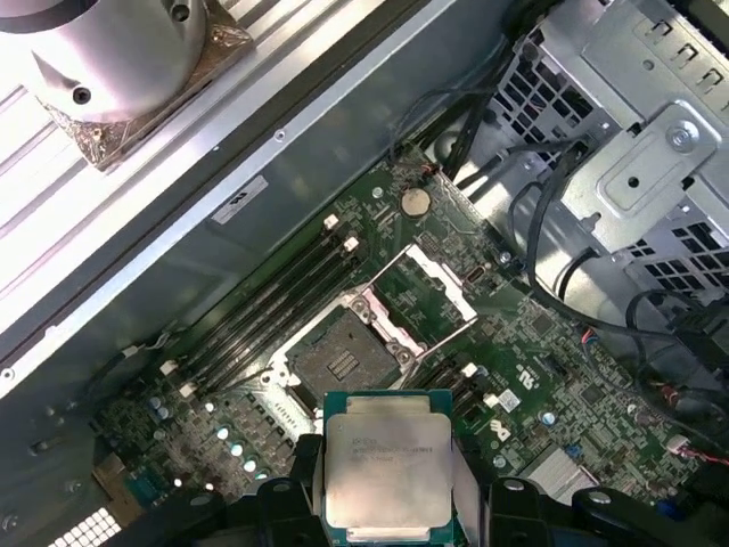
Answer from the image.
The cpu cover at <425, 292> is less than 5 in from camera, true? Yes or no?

No.

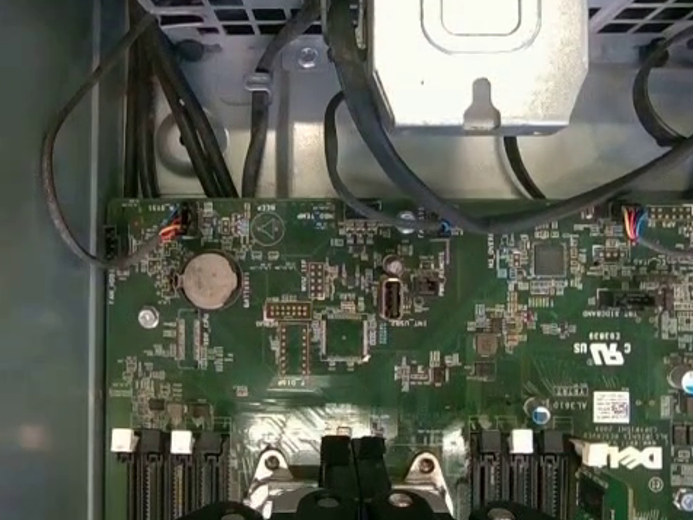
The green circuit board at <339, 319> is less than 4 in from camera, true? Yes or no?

No.

